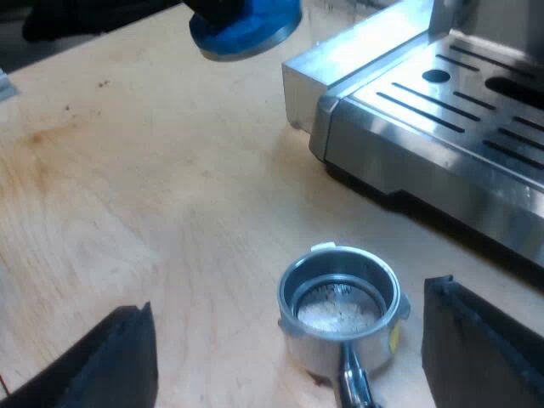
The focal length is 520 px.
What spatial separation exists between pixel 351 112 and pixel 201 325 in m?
0.161

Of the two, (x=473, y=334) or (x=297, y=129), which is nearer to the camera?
(x=473, y=334)

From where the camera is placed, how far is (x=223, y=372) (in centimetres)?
26.9

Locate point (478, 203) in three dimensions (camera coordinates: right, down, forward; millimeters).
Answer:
(107, -5, 280)

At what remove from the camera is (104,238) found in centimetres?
35.1

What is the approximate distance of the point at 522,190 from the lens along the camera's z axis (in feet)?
0.876

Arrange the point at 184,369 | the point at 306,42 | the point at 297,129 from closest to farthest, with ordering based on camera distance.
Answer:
the point at 184,369 < the point at 297,129 < the point at 306,42

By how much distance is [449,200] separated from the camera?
0.294 m

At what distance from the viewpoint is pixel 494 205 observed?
0.273 metres

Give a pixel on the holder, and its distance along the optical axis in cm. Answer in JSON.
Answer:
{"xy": [340, 310], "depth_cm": 26.6}

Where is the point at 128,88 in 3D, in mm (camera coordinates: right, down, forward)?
(-143, -118, 496)

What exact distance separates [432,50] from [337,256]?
7.38 inches

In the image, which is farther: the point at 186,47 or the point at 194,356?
the point at 186,47

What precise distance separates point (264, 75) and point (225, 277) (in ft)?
0.796

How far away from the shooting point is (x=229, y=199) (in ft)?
1.202

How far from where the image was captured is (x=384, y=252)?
31.7 cm

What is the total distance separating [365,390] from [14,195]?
0.991 ft

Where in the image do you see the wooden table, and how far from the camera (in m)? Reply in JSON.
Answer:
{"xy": [128, 188], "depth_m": 0.387}

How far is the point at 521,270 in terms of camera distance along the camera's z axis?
0.297 m

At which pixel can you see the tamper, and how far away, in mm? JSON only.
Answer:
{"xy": [246, 25], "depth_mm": 214}
